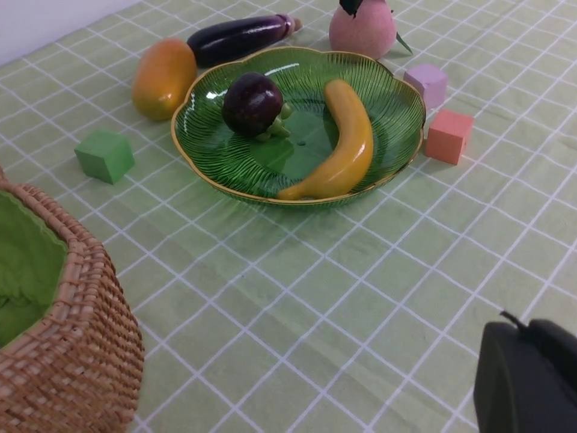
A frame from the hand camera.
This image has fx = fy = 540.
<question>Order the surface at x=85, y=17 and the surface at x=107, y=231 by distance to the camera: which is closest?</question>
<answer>The surface at x=107, y=231</answer>
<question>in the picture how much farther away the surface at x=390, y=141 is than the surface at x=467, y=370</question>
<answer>About 153 mm</answer>
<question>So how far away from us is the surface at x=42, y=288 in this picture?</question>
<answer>About 392 mm</answer>
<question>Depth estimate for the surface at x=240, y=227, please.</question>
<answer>About 497 mm</answer>
